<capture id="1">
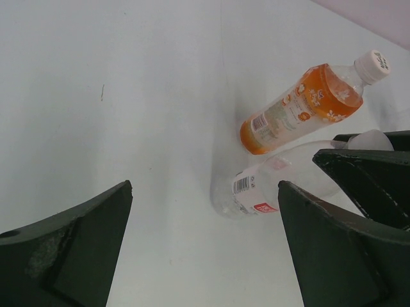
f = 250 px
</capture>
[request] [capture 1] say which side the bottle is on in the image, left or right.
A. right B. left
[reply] A
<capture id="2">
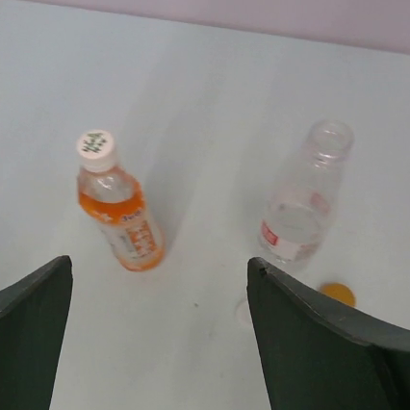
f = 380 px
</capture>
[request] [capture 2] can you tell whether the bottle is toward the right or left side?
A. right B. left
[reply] B
